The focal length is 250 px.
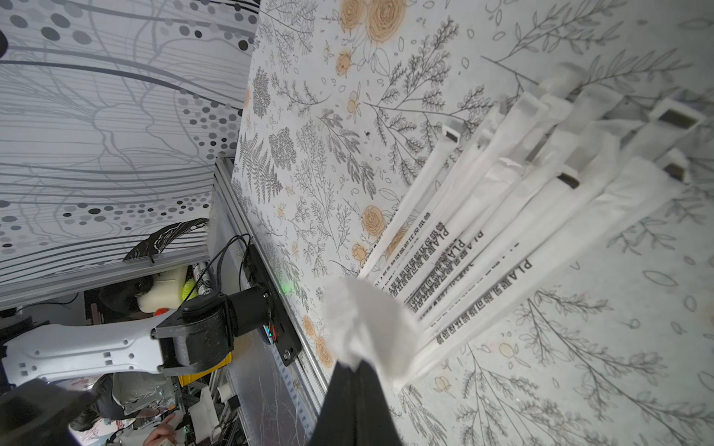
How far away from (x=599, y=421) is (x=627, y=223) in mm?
104

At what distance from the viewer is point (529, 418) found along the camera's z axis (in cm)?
16.4

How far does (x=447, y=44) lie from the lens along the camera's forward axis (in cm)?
16.7

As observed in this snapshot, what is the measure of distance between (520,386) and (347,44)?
0.938ft

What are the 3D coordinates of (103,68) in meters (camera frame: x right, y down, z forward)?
(-0.351, -0.203, 0.351)

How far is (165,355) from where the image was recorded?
1.071 feet

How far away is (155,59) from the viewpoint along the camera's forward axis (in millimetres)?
375

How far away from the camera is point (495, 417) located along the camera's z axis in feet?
0.590

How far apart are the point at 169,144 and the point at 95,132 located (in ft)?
0.324

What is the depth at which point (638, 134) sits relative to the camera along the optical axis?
110 millimetres

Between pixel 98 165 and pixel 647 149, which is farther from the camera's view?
pixel 98 165

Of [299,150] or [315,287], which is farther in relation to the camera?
[315,287]

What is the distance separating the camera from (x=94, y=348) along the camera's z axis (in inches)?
12.72

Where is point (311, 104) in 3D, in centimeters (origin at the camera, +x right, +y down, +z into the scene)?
(-4.7, -12.4, 28.1)

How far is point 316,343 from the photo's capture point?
1.149ft

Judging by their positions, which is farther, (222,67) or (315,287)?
(222,67)

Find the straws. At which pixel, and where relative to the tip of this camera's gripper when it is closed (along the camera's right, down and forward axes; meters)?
(502, 216), offset (0.087, -0.054, 0.052)

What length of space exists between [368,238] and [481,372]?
0.133 metres
